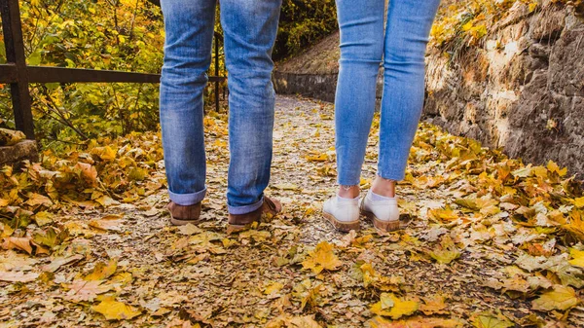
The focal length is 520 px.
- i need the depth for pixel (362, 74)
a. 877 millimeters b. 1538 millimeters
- b
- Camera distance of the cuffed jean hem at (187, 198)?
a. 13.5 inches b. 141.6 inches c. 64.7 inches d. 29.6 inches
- c
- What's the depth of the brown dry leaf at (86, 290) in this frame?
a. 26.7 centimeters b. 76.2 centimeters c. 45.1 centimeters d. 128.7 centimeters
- d
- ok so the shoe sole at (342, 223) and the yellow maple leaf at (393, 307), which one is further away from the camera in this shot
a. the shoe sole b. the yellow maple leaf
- a
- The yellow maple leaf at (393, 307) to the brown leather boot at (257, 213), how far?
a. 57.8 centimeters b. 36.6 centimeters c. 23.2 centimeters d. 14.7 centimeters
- a
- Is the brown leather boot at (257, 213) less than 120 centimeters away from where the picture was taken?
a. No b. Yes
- a
